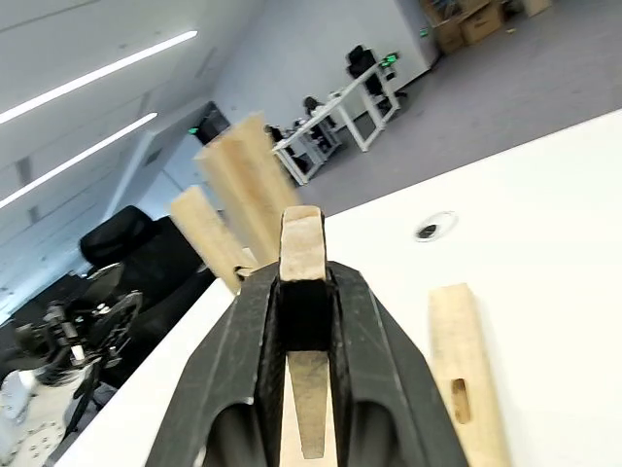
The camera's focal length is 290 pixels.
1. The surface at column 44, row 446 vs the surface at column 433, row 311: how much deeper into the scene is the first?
7.3 cm
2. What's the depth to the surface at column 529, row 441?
17.3 cm
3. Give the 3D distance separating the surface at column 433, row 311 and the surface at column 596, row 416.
11.7 cm
